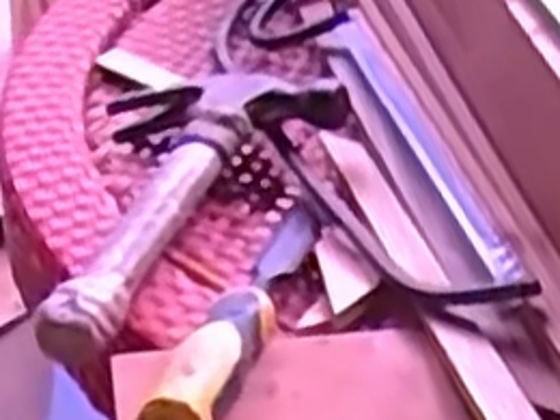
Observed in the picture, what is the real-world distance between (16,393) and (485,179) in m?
0.946

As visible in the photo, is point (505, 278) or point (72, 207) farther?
point (72, 207)

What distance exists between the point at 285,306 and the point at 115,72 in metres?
0.233

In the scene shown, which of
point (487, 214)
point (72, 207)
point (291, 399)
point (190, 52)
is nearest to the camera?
point (291, 399)

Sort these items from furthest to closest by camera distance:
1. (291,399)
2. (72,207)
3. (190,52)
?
(190,52)
(72,207)
(291,399)

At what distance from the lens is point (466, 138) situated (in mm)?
704

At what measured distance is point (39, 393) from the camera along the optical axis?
1.502 meters

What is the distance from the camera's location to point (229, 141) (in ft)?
2.531

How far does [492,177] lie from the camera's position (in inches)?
26.82

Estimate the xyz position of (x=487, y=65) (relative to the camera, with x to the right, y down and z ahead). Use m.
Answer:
(0.103, -0.072, 0.692)

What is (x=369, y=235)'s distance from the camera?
0.710m

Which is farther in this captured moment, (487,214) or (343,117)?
(343,117)

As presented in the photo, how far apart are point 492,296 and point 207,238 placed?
176 mm

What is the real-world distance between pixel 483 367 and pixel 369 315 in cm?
8.3

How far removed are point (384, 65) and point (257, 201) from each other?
0.364 ft

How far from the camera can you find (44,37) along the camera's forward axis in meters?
0.883

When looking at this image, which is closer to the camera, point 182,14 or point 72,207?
point 72,207

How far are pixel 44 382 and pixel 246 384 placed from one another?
930 millimetres

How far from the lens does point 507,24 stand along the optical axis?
690mm

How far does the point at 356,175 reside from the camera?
0.742 m

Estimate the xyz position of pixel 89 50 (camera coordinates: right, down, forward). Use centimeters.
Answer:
(-12.2, -10.2, 87.3)

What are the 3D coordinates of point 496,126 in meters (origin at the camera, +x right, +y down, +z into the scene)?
(0.105, -0.041, 0.680)

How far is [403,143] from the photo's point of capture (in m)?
0.736
